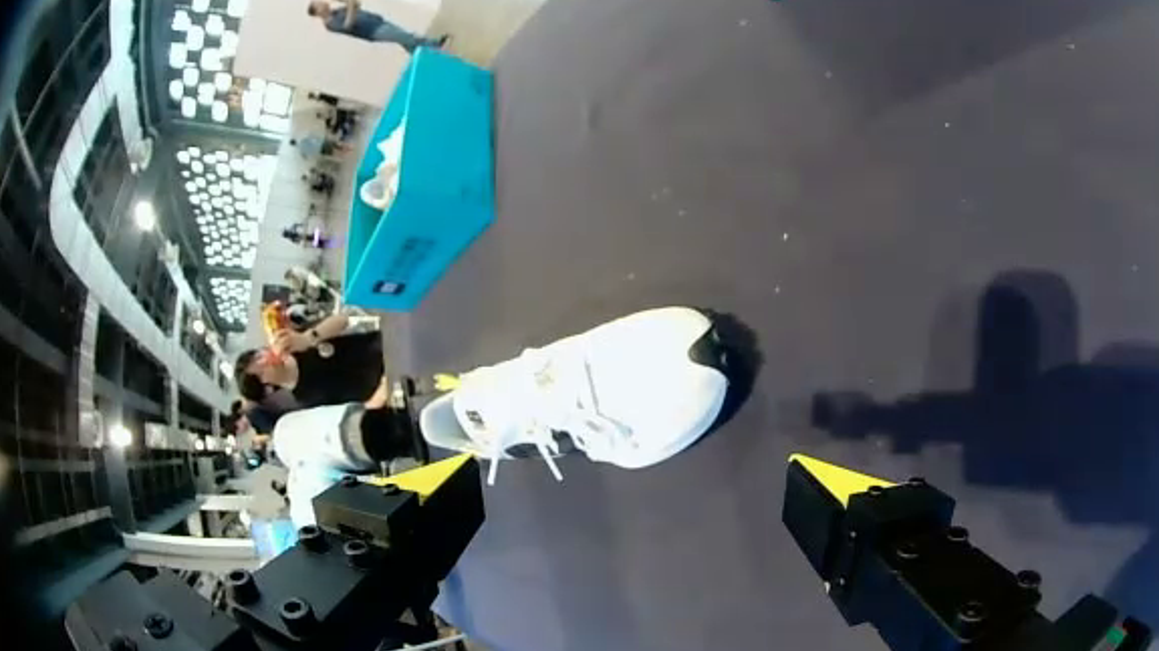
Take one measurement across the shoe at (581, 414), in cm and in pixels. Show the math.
True size ~ 8.7 cm
Edge pixels: (556, 342), (597, 460)
Size in the image = sqrt((597 - 556)**2 + (460 - 342)**2) = 125 px
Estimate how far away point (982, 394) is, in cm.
16.9
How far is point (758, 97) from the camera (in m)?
0.278
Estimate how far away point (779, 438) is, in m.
0.253
